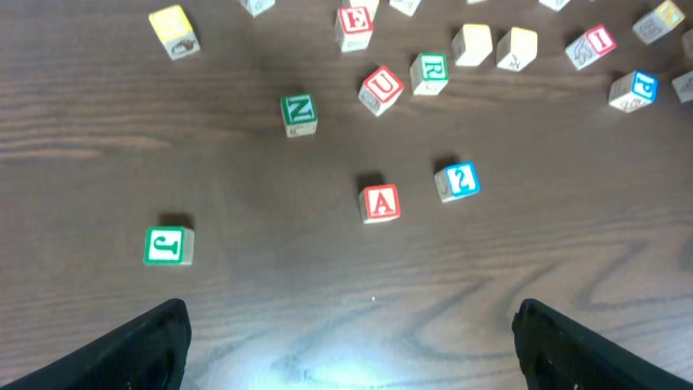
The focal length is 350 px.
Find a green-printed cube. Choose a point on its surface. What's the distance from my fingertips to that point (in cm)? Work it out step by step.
Where the fingertips would meet: pixel (345, 320), depth: about 9.5 cm
Green-printed cube: pixel (299, 113), depth: about 32.0 cm
Ahead = object depth - fingertip depth = 32.0 - 9.5 = 22.5 cm
Right of the fingertips: about -4.4 cm
Down from the fingertips: about -10.9 cm
Distance = sqrt(ahead^2 + right^2 + down^2) = sqrt(22.5^2 + (-4.4)^2 + (-10.9)^2) = 25.4 cm
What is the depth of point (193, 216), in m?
0.319
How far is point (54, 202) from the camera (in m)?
0.303
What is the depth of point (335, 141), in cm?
35.3
